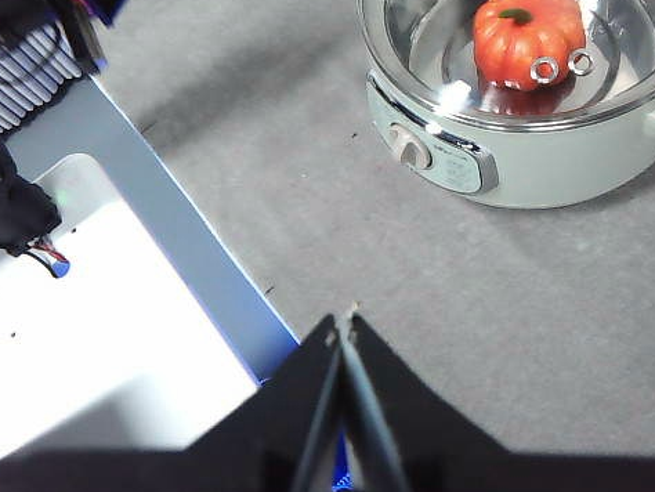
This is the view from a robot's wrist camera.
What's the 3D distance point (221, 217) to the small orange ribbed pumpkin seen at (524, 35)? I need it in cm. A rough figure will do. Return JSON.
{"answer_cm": 29}

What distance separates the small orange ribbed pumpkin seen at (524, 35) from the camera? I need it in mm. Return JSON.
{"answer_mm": 426}

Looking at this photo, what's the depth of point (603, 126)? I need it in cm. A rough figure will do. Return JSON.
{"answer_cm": 37}

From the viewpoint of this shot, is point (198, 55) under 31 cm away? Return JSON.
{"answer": false}

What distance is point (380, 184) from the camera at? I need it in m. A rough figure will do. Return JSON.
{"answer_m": 0.53}

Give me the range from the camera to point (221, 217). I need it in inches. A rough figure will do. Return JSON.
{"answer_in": 22}

